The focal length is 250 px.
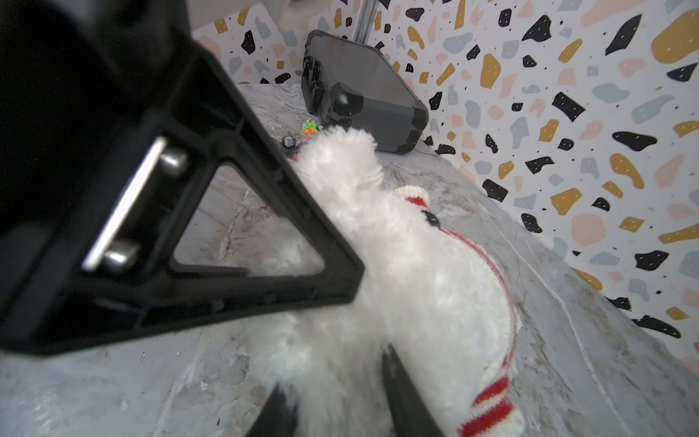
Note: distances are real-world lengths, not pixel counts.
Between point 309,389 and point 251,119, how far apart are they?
7.3cm

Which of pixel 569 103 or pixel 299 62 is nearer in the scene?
pixel 569 103

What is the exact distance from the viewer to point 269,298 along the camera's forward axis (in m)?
0.075

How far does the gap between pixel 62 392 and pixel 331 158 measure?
260mm

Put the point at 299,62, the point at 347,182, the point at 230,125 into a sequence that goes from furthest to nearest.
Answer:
the point at 299,62, the point at 347,182, the point at 230,125

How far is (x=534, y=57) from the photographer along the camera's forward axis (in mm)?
474

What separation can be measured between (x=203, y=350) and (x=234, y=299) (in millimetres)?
202

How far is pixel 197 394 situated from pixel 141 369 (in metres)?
0.050

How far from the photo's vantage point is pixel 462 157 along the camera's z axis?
0.621 metres

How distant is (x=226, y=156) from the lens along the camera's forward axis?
6.5 centimetres

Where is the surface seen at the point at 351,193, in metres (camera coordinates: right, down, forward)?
(0.003, -0.009, 0.104)

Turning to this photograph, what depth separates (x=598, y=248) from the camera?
479 millimetres

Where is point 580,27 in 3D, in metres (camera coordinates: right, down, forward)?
(0.406, -0.302, 0.422)

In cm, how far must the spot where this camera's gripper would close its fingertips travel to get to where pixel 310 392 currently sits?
2.3

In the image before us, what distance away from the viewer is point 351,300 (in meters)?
0.090

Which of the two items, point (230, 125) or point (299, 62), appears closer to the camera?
point (230, 125)

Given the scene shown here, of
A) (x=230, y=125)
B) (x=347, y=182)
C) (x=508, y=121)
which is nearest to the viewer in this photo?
(x=230, y=125)

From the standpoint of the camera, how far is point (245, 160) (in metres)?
0.066

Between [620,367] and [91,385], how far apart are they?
630 mm

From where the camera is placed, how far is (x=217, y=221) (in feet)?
1.013

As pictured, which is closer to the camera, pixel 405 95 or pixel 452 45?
pixel 405 95

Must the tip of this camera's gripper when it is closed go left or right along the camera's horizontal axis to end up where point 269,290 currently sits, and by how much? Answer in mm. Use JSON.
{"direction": "left", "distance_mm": 21}

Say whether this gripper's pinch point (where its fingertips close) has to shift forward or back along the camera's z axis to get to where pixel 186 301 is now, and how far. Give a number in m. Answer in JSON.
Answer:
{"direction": "back", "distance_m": 0.035}

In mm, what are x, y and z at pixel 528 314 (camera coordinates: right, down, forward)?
(279, 140, 371)

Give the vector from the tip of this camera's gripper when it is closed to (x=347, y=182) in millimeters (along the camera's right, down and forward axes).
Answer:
(3, -63, 9)

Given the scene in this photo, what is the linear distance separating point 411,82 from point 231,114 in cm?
71.0

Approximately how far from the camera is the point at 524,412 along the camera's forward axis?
27.4cm
